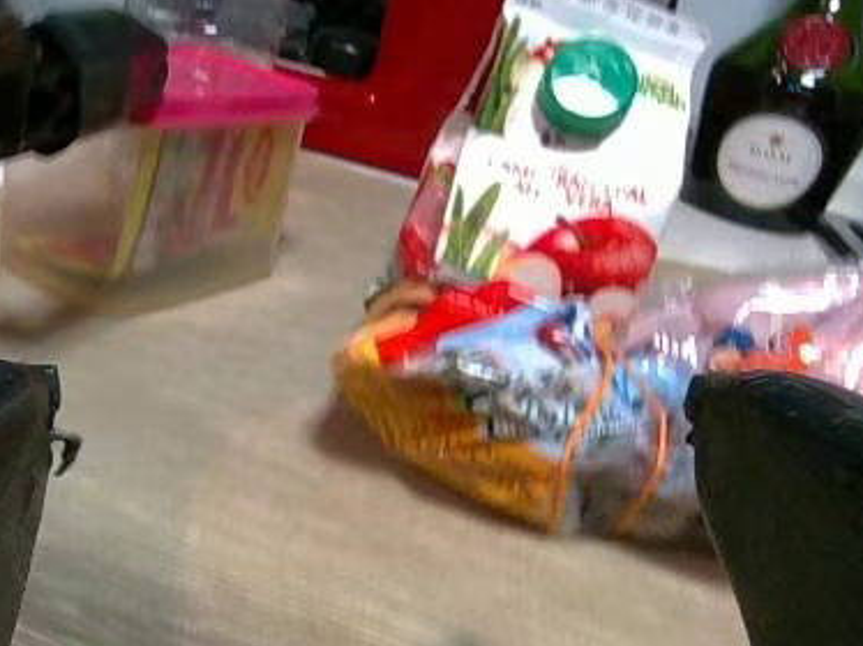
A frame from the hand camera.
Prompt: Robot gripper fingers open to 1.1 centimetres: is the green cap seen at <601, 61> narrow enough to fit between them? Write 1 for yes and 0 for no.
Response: 0

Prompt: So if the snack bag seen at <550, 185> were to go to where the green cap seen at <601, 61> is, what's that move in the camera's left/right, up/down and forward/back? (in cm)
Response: Right: 1.4 centimetres, then up: 3.7 centimetres, then back: 0.7 centimetres.

